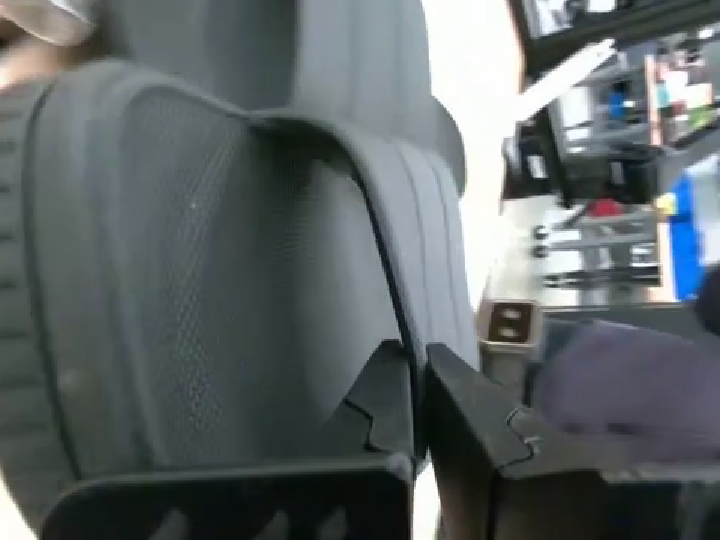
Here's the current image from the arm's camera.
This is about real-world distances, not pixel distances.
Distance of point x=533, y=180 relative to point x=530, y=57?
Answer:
About 0.210 metres, straight-line.
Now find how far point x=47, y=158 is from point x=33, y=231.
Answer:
It comes to 0.012 metres.
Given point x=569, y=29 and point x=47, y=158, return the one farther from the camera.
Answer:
Point x=569, y=29, by depth.
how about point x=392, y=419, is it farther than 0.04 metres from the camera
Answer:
Yes.
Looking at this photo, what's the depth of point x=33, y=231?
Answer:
Maybe 0.073 metres.
